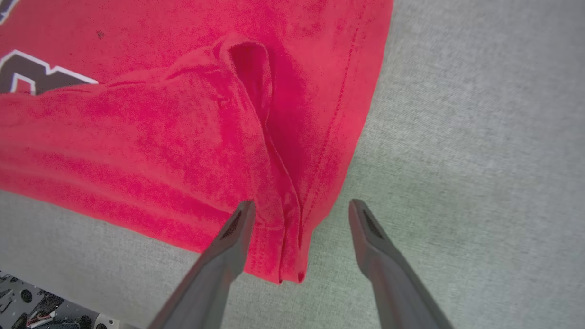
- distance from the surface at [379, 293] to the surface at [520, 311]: 13 cm
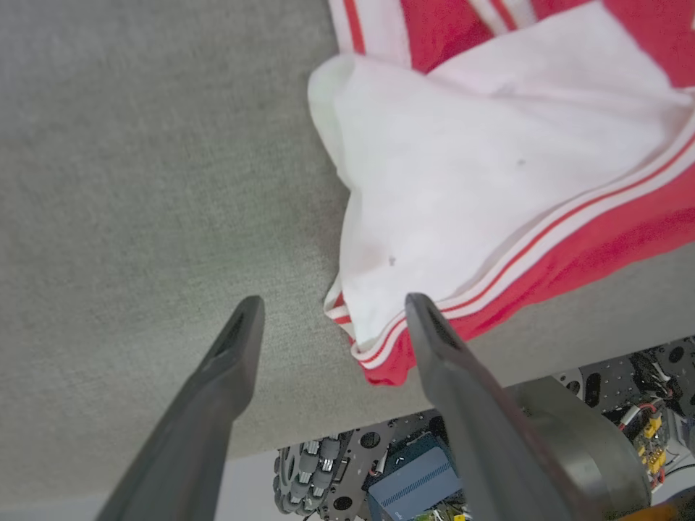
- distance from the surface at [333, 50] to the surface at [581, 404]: 54 cm
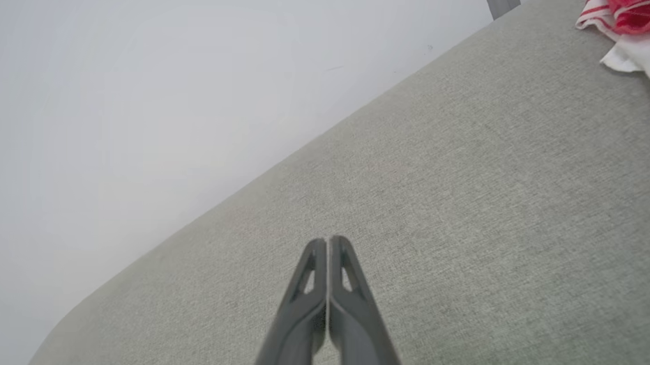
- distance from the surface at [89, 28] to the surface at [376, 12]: 42 cm
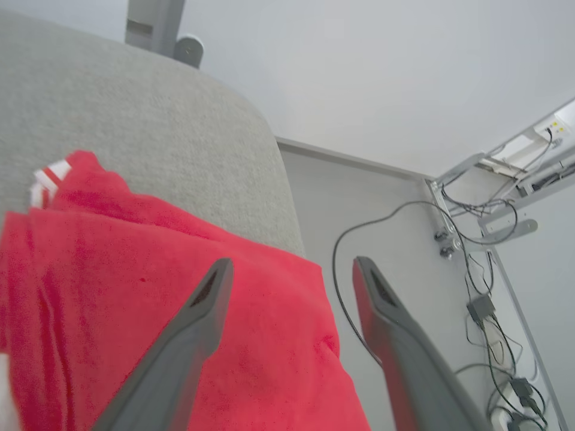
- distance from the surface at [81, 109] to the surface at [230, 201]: 15 cm
